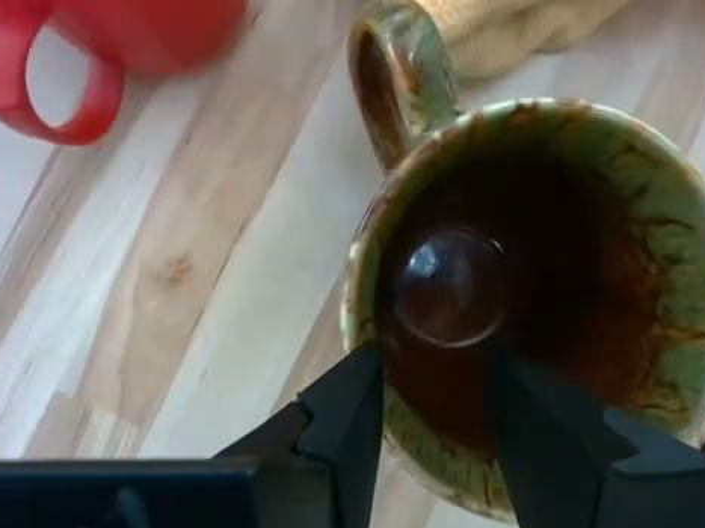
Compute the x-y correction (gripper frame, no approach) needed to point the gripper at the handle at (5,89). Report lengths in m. Left: 0.12 m and up: 0.06 m.
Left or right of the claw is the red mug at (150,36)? Left.
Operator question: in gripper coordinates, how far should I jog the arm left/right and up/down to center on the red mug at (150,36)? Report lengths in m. Left: 0.10 m and up: 0.08 m.
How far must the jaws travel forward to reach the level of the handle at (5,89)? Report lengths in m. Around 0.05 m.
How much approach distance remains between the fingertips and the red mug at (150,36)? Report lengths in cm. Around 10 cm.
